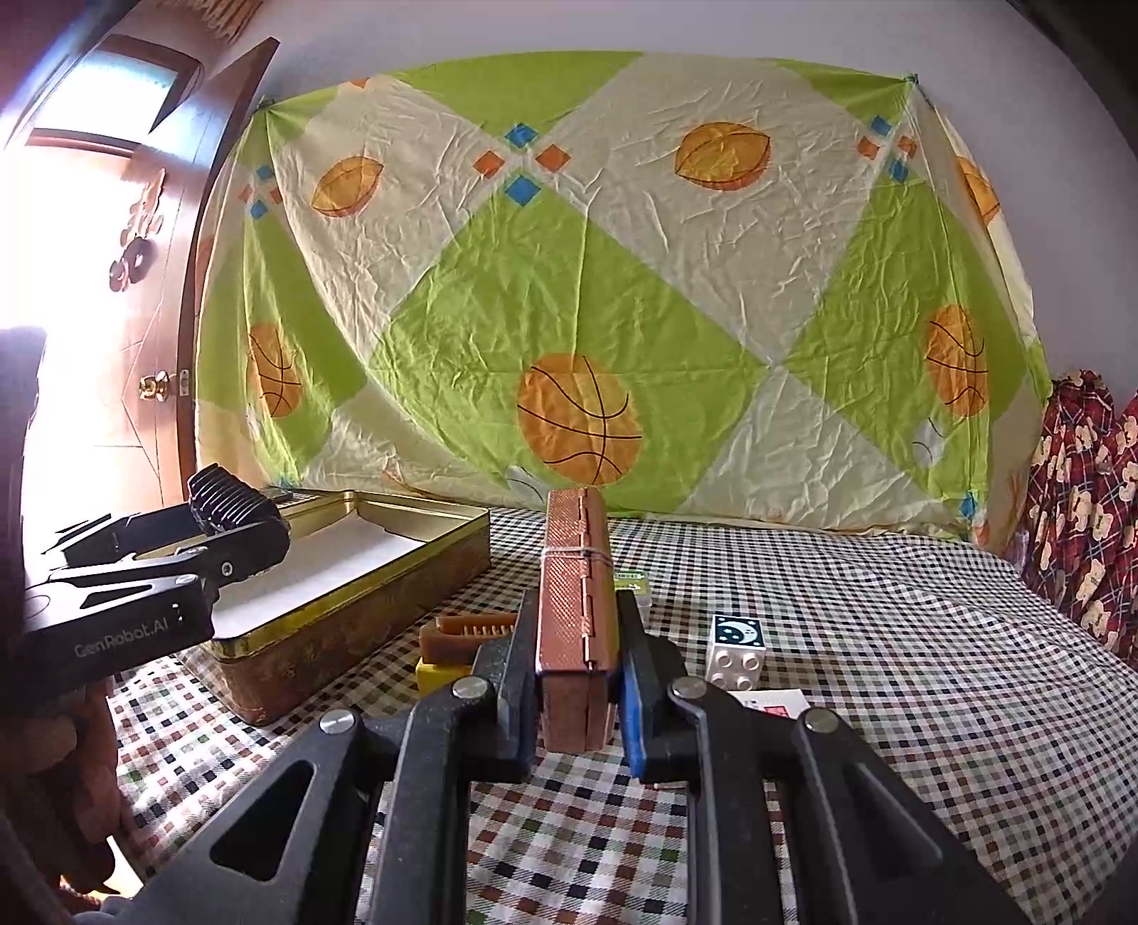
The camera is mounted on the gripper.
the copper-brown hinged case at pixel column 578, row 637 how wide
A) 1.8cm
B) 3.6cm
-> A)
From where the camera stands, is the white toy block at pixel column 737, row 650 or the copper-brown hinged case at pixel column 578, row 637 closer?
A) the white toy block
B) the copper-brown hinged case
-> B)
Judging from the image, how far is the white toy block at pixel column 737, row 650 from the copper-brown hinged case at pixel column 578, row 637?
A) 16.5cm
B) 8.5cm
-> A)
